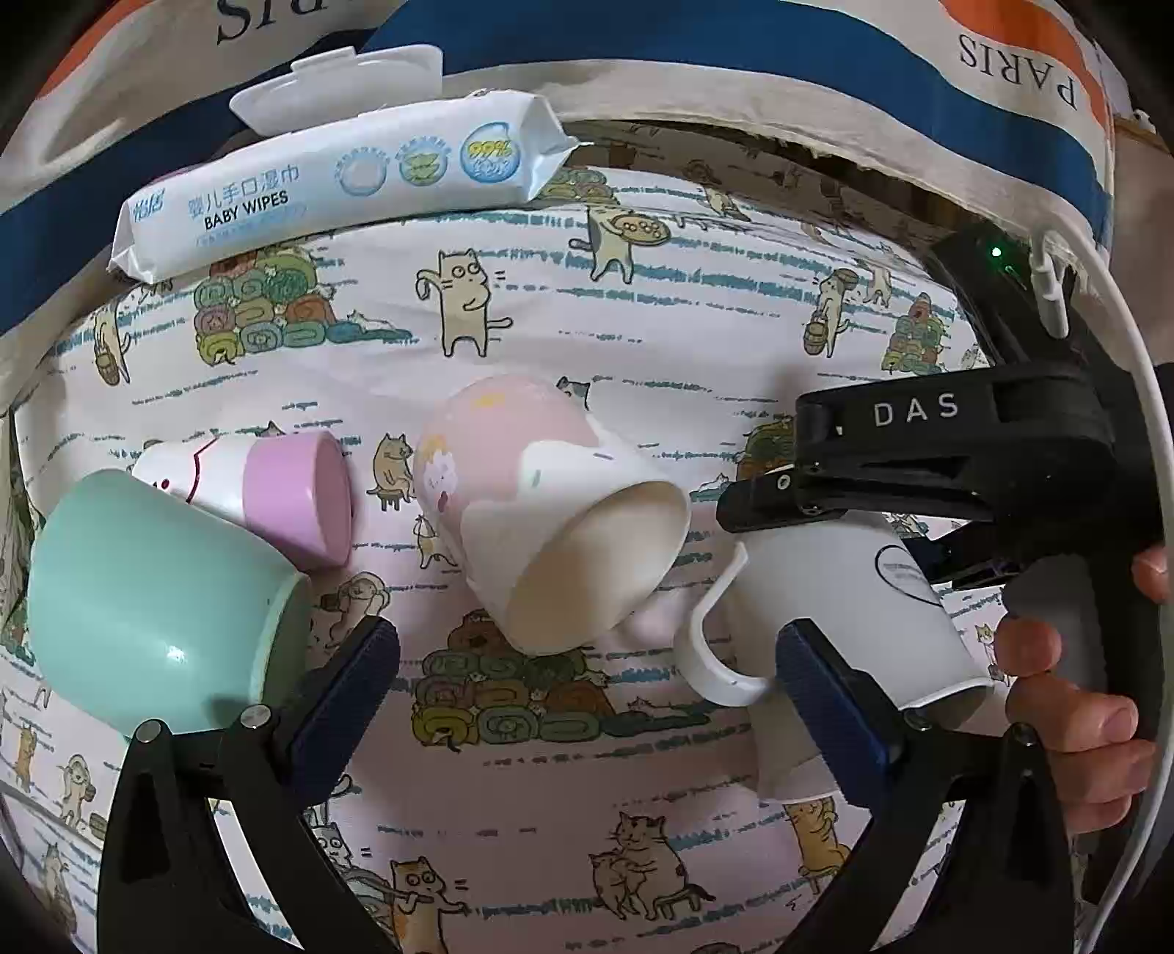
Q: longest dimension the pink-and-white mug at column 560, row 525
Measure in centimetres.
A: 11.7
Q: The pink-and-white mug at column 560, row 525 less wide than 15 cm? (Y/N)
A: Y
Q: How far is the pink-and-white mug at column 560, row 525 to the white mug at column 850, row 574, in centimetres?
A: 8.8
